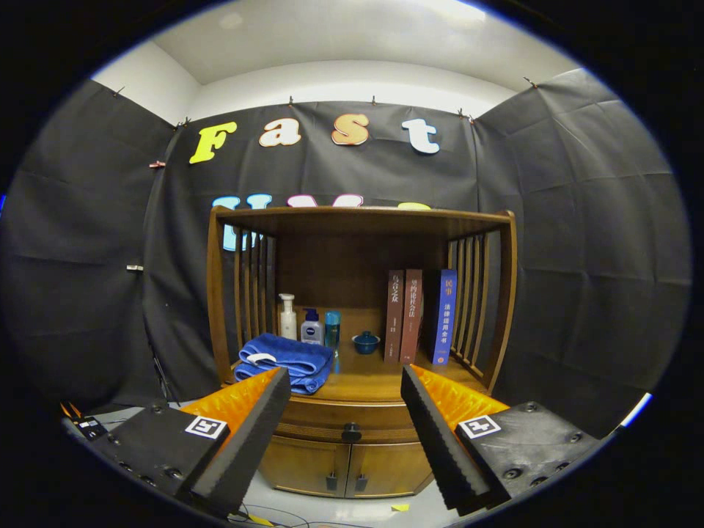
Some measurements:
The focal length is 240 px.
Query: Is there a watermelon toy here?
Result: No, there isn't one.
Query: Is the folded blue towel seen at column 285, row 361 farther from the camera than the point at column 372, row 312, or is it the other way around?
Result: The point at column 372, row 312
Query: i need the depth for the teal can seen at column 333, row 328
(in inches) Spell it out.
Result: Twenty-three inches
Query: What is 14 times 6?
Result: 84
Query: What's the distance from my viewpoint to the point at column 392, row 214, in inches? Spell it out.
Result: Fifteen inches
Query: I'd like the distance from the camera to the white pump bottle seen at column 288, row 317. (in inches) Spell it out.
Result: Twenty-three inches
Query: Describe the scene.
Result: Two gripper jaws with orange inner parts reach toward a wooden cabinet with an open shelf. On the shelf are a blue towel, some bottles, a small blue bowl and thick books. Black cloth covers the walls behind, with colorful letters attached.
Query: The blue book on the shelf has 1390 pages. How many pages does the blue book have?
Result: The blue book has 1390 pages.
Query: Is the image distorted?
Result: Yes, it has a strong fisheye curve with black corners.
